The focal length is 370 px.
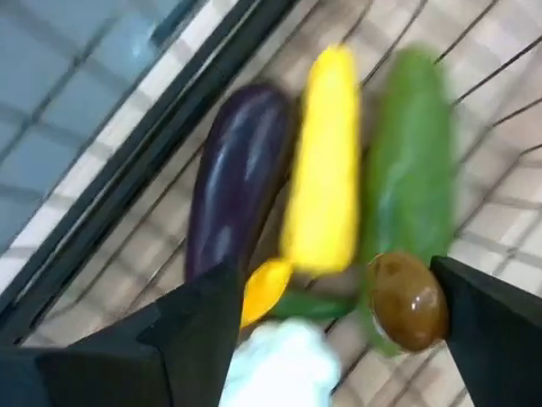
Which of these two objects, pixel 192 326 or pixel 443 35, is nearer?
pixel 192 326

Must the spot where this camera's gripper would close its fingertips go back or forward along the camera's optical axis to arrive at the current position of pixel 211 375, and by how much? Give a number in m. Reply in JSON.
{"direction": "back", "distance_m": 0.027}

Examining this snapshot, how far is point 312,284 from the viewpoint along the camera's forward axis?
21.5 centimetres

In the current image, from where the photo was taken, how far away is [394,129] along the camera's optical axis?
0.573ft

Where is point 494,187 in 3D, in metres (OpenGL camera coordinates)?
(0.133, 0.010, -0.206)

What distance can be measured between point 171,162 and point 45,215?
0.071 m

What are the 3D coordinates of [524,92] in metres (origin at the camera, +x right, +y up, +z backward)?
(0.152, 0.067, -0.204)

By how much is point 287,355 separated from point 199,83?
0.480 feet

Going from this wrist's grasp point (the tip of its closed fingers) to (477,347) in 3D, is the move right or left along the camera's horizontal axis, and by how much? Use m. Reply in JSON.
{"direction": "right", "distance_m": 0.026}

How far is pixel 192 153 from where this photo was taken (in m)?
0.218

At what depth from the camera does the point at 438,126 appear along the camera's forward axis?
0.563 ft

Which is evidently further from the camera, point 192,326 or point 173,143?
point 173,143

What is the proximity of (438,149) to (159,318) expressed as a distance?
0.494 feet

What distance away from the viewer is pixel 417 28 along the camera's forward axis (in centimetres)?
20.9

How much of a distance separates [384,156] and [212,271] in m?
0.115

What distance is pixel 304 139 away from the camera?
0.591 feet

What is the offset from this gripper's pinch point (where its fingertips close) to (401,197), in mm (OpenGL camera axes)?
(41, 23, -61)

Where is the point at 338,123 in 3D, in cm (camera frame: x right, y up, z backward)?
(3.3, 3.9, -17.7)

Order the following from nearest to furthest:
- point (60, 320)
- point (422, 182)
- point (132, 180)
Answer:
point (422, 182) < point (132, 180) < point (60, 320)

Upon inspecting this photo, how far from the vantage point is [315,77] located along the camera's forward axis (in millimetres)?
185

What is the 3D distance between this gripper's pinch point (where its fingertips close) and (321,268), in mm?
69

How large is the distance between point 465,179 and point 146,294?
0.202m

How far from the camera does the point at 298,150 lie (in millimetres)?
181

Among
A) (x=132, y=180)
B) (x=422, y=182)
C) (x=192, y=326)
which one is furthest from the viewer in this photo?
(x=132, y=180)

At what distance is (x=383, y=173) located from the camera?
17.5cm

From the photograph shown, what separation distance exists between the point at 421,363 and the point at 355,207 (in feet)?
0.362

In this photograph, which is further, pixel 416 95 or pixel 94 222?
pixel 94 222
